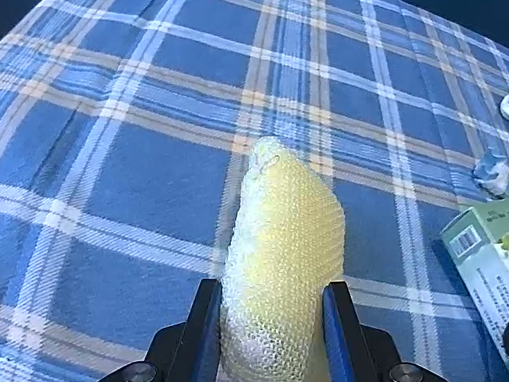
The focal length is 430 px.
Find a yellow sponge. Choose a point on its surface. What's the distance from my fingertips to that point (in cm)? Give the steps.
Where the fingertips would meet: pixel (277, 293), depth ≈ 13.1 cm
Yellow sponge: pixel (288, 231), depth ≈ 12.5 cm
Ahead = object depth − fingertip depth = 12.5 − 13.1 = -0.6 cm
Right of the fingertips ≈ 0.3 cm
Down from the fingertips ≈ -2.0 cm
Straight-line distance = √(ahead² + right² + down²) = √((-0.6)² + 0.3² + (-2.0)²) = 2.1 cm
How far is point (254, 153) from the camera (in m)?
0.149
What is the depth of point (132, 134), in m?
0.189
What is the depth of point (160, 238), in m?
0.161
